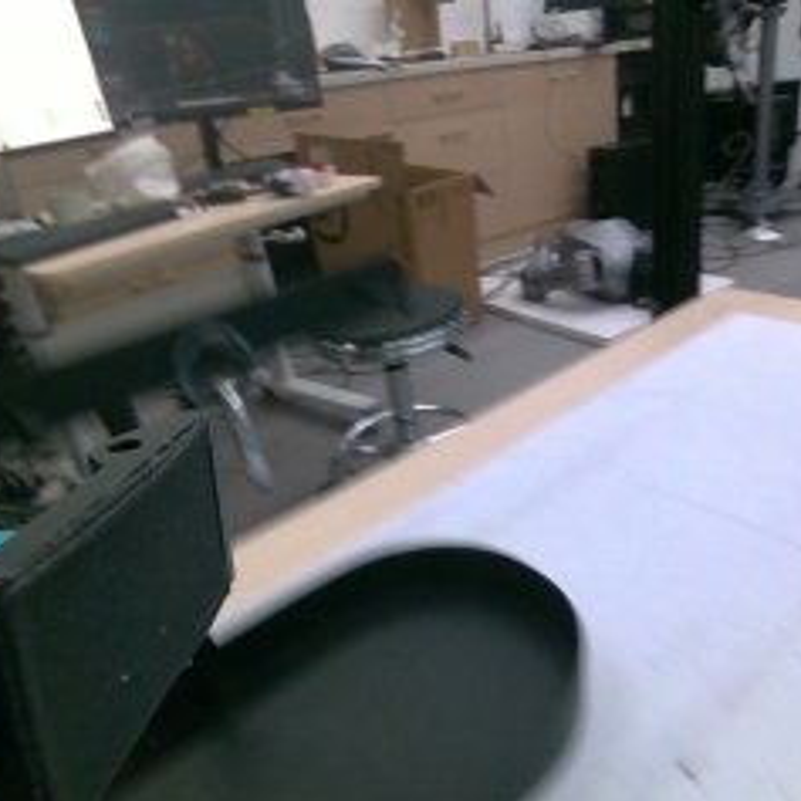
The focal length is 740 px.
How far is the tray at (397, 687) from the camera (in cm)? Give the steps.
True size ≈ 18.0 cm
Edge pixels: (190, 679), (579, 679)
Size in pixels = 579 - 190 = 389 px
Distance from the camera = focal length × true size / size in pixels = 740 × 18.0 / 389 = 34.2 cm
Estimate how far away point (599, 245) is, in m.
2.550
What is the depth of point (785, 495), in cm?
47.8
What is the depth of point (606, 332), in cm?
240.9
